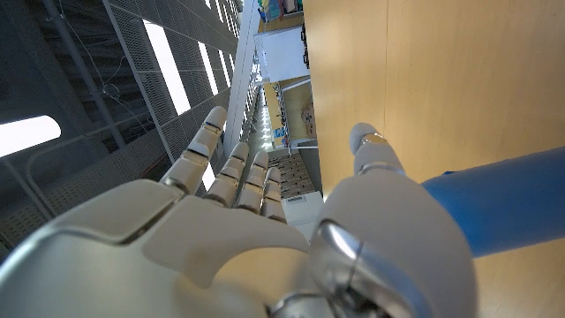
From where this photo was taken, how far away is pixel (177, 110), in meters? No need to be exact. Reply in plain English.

The depth of pixel (177, 110) is 3.2 meters.

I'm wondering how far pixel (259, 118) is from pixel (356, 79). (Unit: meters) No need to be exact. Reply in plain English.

The real-world distance between pixel (356, 79) and pixel (259, 118) is approximately 6.3 meters.

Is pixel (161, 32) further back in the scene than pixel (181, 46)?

No.

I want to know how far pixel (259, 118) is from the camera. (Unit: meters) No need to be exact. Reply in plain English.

The z-distance from the camera to pixel (259, 118) is 6.8 meters.

